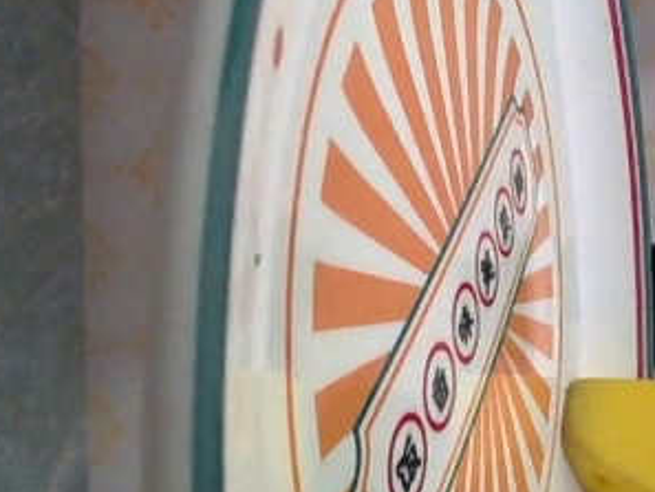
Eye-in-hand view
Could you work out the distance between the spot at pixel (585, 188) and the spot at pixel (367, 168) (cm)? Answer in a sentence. The actual distance between the spot at pixel (585, 188) and the spot at pixel (367, 168) is close to 10.0 cm.
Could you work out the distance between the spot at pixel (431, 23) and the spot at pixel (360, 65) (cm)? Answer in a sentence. The actual distance between the spot at pixel (431, 23) and the spot at pixel (360, 65) is close to 2.5 cm.
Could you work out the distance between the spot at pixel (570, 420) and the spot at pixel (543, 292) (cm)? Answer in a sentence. The actual distance between the spot at pixel (570, 420) and the spot at pixel (543, 292) is close to 2.9 cm.
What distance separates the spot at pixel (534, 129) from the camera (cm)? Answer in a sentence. From the lens, the spot at pixel (534, 129) is about 15.5 cm away.
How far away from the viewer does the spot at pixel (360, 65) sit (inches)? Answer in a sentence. The spot at pixel (360, 65) has a depth from the camera of 3.5 in.
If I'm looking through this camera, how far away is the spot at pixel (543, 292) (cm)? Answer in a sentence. Relative to the camera, the spot at pixel (543, 292) sits at a depth of 16.2 cm.
